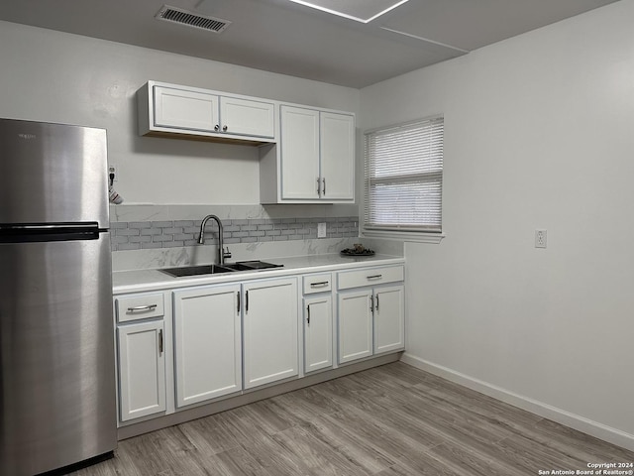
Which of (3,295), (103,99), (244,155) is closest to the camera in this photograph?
(3,295)

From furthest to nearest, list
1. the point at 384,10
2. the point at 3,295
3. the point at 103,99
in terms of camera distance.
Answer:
the point at 103,99
the point at 384,10
the point at 3,295

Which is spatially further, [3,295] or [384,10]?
[384,10]

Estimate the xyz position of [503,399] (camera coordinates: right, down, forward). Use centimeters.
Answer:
(128, 111, 314)

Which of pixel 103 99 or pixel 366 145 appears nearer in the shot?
pixel 103 99

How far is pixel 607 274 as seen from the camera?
102 inches

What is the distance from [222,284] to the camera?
9.50 ft

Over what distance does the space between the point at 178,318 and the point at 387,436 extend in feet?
4.63

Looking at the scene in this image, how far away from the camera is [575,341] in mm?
2756

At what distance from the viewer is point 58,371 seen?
221 cm

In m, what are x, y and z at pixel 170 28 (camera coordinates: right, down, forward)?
(-0.90, -1.29, 2.81)

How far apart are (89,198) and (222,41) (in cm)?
144

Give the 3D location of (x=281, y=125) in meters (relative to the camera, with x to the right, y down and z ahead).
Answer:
(-0.27, -0.85, 3.46)

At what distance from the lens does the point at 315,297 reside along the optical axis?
11.0 feet

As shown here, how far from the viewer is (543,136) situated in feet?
9.44

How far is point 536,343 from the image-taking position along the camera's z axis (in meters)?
2.96

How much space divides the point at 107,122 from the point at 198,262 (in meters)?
1.14

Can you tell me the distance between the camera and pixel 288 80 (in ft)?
12.6

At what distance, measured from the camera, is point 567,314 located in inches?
110

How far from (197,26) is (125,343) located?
6.29 ft

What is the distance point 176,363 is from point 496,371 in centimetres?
216

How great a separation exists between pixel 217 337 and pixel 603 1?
2.93 m
